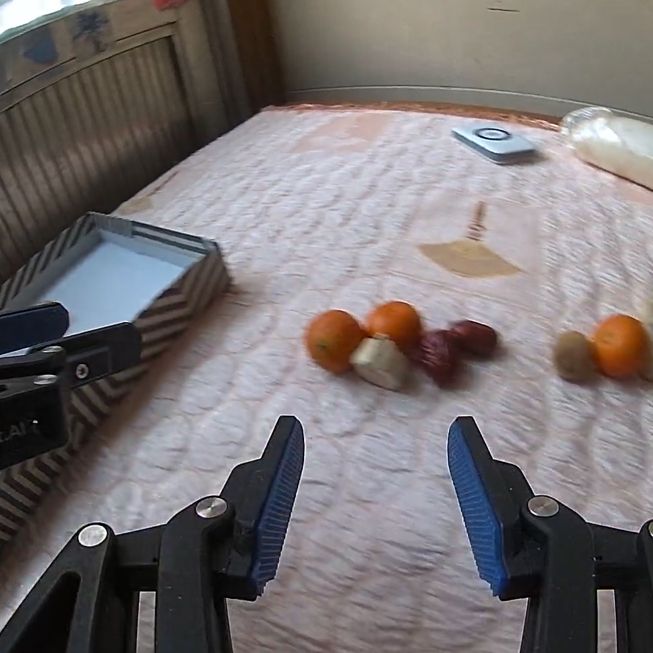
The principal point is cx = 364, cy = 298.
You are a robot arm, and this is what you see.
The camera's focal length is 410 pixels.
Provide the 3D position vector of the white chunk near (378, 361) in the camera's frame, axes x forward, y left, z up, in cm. (19.8, -0.5, -1.7)
